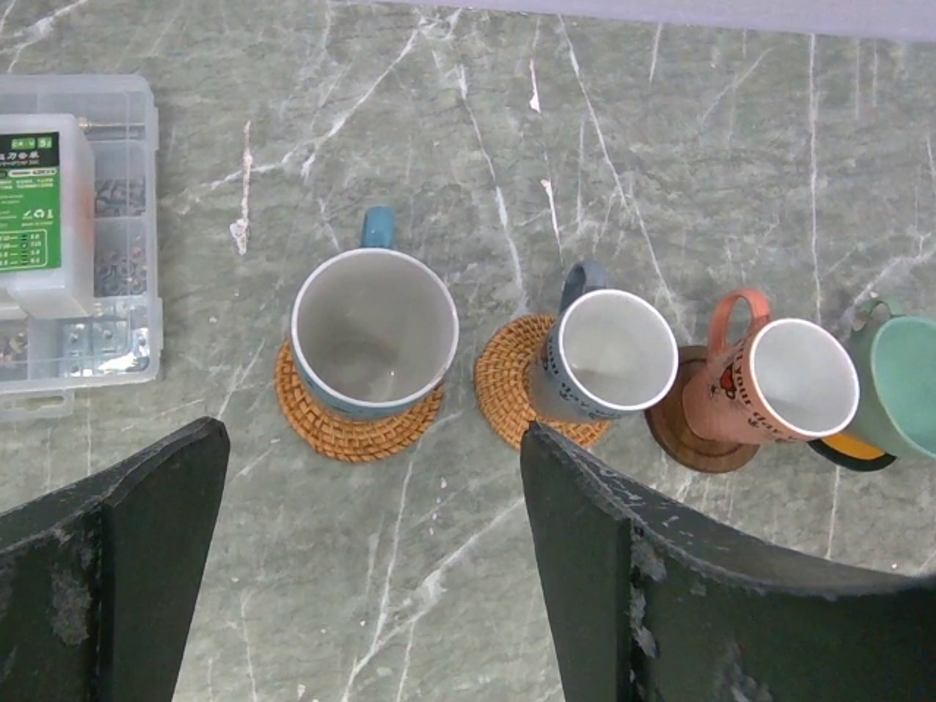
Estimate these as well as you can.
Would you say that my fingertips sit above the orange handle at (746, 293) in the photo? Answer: No.
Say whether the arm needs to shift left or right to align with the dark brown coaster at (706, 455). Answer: That's right.
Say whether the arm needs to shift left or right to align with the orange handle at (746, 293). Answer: That's right.
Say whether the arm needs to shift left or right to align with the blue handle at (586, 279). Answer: That's right.
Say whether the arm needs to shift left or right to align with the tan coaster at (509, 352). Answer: That's right.
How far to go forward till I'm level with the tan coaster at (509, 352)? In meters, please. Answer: 0.191m.
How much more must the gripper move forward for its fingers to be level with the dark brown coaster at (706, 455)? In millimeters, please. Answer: 138mm along the approach axis.
